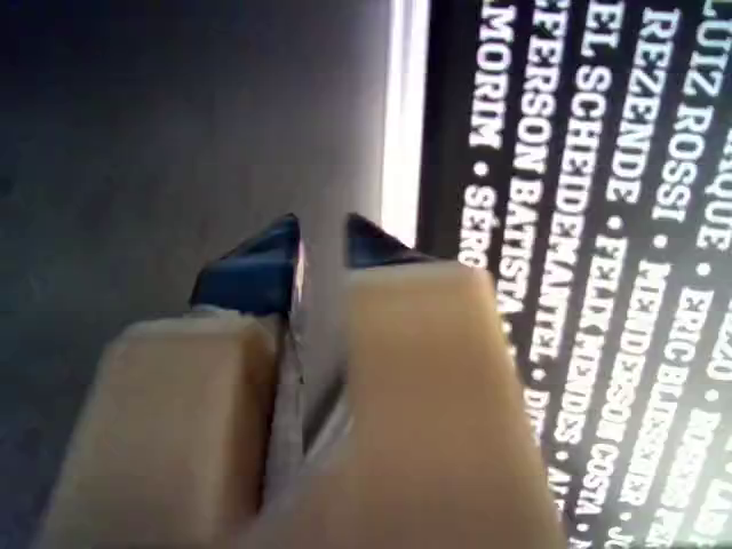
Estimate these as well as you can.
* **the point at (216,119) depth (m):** 0.310
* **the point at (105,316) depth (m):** 0.278
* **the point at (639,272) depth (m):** 0.576
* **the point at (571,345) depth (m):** 0.638
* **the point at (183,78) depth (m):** 0.287
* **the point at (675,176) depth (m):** 0.527
